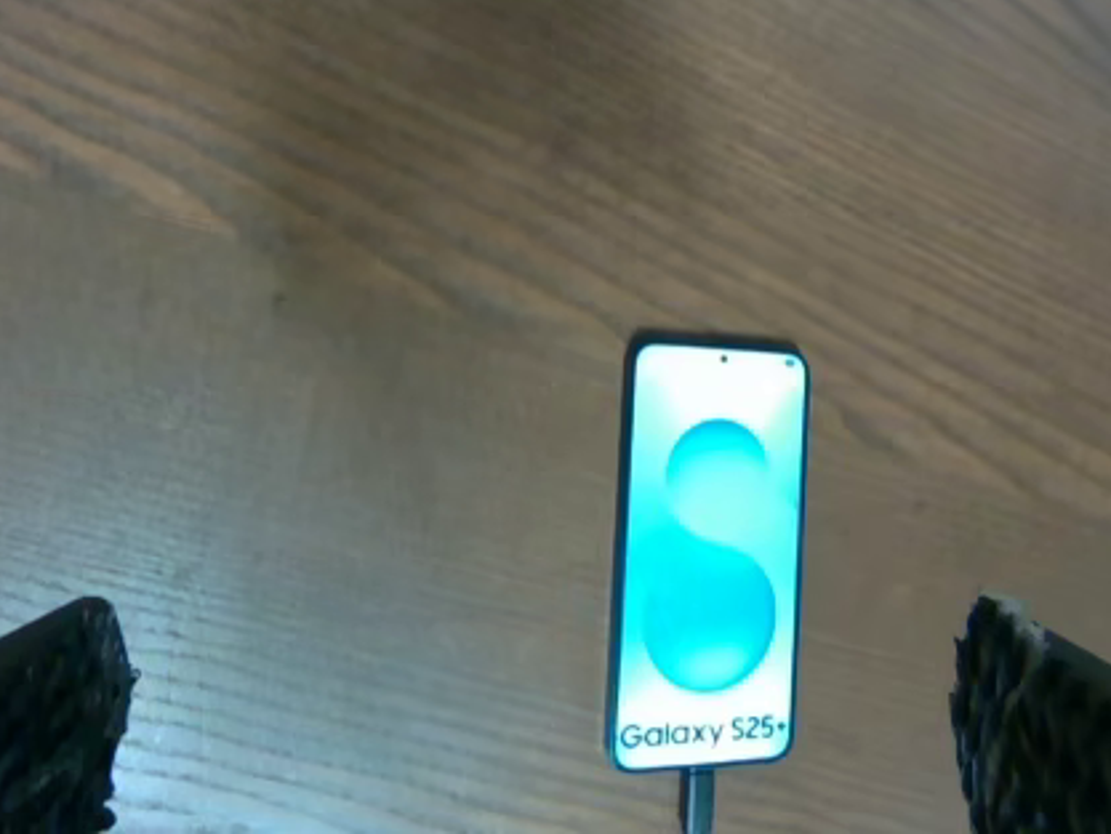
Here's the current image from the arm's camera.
* **longest extent of the phone:** 15.9 cm
